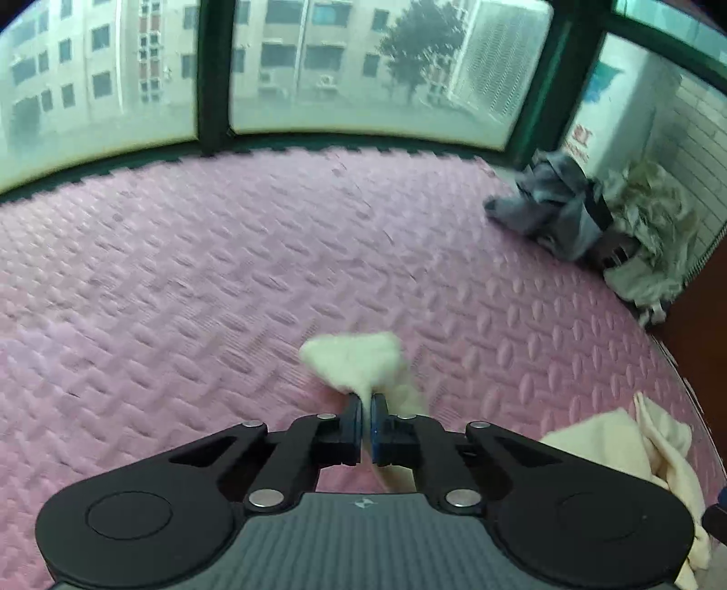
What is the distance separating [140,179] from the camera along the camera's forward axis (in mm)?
367

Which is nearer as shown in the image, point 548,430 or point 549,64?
point 548,430

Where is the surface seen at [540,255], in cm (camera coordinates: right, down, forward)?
(22.8, -8.3, 39.3)

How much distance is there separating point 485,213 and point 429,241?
13.8 cm

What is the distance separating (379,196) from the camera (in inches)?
16.16

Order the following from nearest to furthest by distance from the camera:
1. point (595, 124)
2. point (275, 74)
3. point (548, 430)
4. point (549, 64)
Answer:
point (548, 430) → point (275, 74) → point (549, 64) → point (595, 124)

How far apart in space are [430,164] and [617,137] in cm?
59.3

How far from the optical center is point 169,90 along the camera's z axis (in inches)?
14.43

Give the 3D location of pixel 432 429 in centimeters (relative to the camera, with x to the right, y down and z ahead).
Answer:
(2.1, 3.4, 9.9)

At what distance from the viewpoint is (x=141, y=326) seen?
22.9cm

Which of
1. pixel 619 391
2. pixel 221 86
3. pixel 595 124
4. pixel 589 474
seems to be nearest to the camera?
pixel 589 474

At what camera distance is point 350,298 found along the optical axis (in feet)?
0.940

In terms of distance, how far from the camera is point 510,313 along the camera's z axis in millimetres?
310

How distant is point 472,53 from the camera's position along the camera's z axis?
0.452 meters

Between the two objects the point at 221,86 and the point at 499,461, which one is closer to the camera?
the point at 499,461

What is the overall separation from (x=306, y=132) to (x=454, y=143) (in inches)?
11.78

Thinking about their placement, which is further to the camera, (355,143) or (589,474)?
(355,143)

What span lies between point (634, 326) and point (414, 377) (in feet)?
1.100

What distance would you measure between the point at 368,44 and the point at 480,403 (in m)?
0.541

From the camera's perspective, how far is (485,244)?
382 millimetres

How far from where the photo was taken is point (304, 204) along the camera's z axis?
37.1 centimetres

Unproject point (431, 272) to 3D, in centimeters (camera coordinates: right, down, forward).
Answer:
(6.6, -4.7, 32.9)

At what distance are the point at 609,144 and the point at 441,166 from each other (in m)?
0.559
